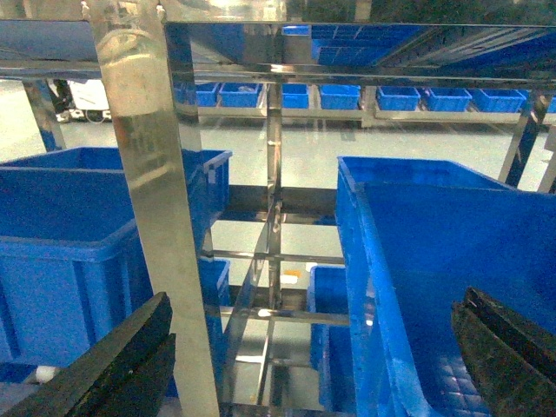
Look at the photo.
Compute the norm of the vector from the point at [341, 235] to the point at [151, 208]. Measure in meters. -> Best guess: 0.485 meters.
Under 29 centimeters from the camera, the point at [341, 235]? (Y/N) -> N.
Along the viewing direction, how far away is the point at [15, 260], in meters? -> Looks like 0.363 meters.
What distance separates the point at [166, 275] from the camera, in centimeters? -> About 24.4 centimeters from the camera.
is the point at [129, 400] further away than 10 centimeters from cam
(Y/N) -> N.
